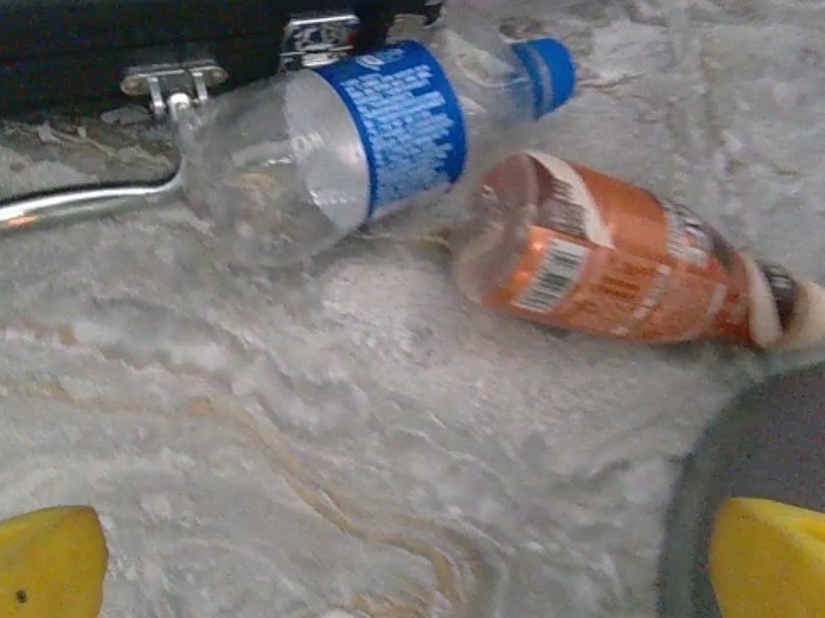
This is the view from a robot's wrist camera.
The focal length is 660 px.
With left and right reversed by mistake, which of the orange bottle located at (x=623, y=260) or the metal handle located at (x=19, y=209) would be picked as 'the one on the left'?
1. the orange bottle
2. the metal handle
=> 1
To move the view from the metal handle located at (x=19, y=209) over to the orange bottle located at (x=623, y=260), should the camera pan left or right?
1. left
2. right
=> 2
